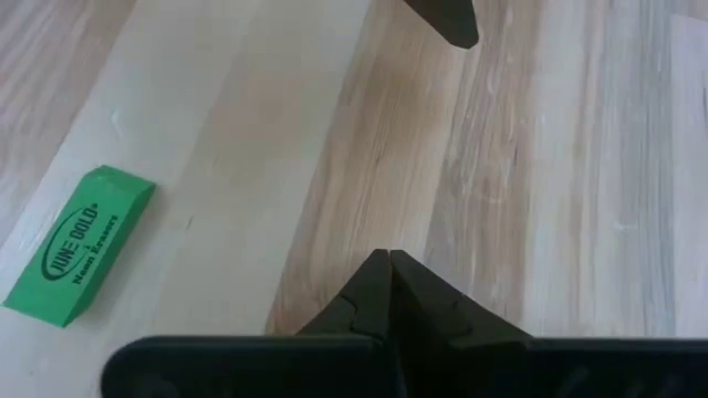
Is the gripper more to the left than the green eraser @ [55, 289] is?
no
